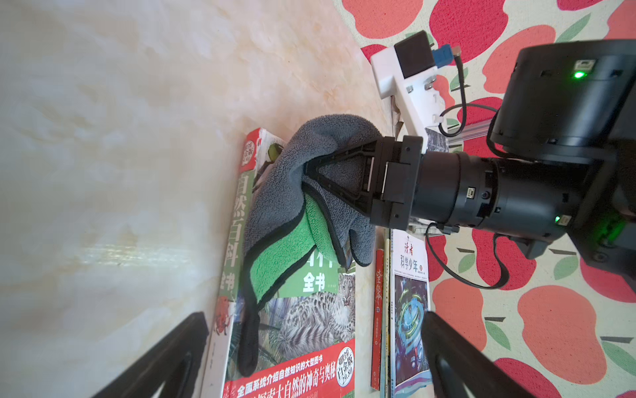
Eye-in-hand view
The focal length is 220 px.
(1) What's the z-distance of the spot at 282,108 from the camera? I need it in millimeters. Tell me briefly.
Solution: The spot at 282,108 is at a depth of 271 millimeters.
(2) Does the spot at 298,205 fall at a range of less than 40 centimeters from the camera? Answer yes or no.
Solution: yes
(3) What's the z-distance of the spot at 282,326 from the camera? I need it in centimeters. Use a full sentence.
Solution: Measured from the camera, the spot at 282,326 is 19.7 centimeters away.
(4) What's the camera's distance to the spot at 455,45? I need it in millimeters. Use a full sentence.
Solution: Along the camera's viewing axis, the spot at 455,45 is 512 millimeters out.
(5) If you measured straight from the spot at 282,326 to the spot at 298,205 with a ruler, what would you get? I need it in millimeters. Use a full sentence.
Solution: The vector from the spot at 282,326 to the spot at 298,205 has a length of 102 millimeters.
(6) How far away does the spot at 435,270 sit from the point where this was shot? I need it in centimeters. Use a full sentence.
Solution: The camera sees the spot at 435,270 at a depth of 72.0 centimeters.
